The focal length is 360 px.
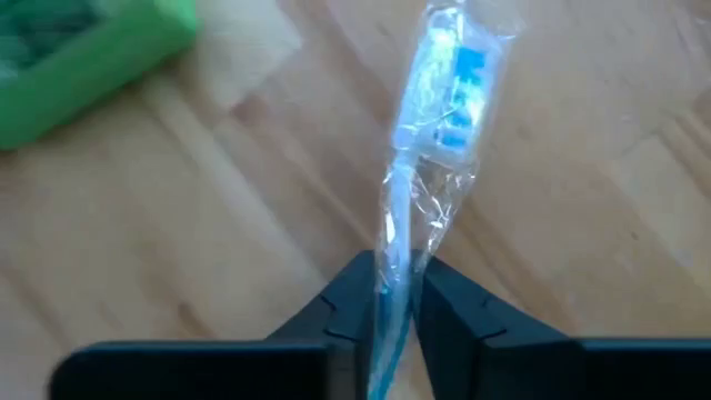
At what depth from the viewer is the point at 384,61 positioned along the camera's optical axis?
4.53 inches

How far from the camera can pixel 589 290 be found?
4.36 inches

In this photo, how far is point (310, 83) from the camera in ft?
0.389

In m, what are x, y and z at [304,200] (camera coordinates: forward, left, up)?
(0.121, 0.019, 0.000)

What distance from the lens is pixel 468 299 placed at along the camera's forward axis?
0.236 feet

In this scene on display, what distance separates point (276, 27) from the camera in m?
0.119

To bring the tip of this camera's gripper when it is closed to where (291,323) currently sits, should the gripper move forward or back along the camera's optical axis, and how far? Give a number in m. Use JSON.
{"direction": "back", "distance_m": 0.047}

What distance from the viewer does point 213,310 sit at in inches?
5.00

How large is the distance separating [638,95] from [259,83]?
0.118 m

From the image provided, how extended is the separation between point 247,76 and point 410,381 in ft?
0.380

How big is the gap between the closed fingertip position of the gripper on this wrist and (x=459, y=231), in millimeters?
22

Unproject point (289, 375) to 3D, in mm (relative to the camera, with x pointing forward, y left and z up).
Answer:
(34, 7, -17)

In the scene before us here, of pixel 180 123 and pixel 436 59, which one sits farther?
pixel 180 123

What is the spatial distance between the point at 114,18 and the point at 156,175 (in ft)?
0.166

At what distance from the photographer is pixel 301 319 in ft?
0.211

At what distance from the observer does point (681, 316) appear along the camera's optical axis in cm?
10.8

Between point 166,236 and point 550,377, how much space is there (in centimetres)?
12.7

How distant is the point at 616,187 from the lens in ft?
0.356

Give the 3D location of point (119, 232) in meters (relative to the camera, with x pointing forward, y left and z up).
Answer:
(0.130, 0.089, -0.012)

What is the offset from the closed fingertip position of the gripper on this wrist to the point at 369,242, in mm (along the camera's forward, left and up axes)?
(9, 9, 4)

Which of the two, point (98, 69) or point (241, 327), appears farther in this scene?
point (241, 327)

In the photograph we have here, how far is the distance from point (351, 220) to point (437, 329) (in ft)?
0.164

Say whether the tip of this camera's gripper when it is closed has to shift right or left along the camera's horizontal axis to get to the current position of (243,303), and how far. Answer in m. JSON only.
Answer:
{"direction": "left", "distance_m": 0.052}

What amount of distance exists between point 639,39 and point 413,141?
7.4cm
